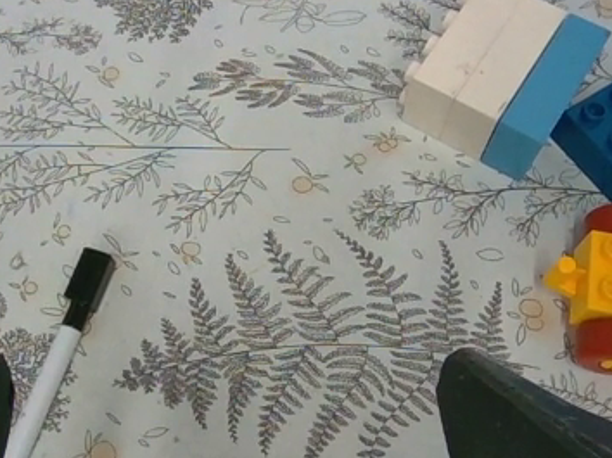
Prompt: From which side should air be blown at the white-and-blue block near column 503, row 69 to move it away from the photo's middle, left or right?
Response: left

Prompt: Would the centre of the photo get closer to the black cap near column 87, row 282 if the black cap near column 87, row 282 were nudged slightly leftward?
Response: no

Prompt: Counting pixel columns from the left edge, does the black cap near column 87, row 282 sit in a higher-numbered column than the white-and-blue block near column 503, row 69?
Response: no

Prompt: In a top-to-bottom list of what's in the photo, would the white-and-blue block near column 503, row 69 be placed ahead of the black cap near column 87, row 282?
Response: yes

